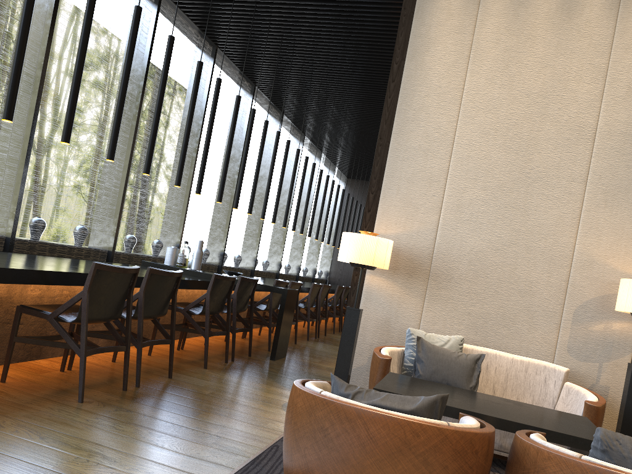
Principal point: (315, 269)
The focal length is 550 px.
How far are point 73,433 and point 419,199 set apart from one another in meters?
2.82

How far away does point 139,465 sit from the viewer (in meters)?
2.47

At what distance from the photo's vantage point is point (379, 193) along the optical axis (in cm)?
426

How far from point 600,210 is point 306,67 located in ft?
17.9

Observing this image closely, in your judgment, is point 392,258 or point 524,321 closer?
point 524,321

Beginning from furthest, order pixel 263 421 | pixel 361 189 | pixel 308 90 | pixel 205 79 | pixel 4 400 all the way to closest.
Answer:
1. pixel 361 189
2. pixel 308 90
3. pixel 205 79
4. pixel 263 421
5. pixel 4 400

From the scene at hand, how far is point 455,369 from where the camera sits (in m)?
3.53

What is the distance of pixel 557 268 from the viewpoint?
3887 millimetres

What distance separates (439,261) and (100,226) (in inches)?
169

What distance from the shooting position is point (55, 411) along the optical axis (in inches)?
117

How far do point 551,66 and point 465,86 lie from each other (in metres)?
0.61

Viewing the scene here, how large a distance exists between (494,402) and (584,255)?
1.66 metres

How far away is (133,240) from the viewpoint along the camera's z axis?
22.8ft

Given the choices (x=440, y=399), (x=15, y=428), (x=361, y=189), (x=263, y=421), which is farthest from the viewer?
(x=361, y=189)

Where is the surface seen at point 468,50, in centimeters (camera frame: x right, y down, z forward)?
(115, -166, 413)

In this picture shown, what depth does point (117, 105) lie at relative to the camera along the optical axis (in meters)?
4.39

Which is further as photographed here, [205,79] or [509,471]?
[205,79]

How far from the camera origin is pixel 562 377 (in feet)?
11.8

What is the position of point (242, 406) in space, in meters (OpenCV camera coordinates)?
(-0.50, 0.94, 3.76)

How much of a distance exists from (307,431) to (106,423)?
1526 mm

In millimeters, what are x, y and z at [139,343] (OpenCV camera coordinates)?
(-1214, 509, 3753)

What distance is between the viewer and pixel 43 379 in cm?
353

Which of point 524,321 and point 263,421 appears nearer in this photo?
point 263,421
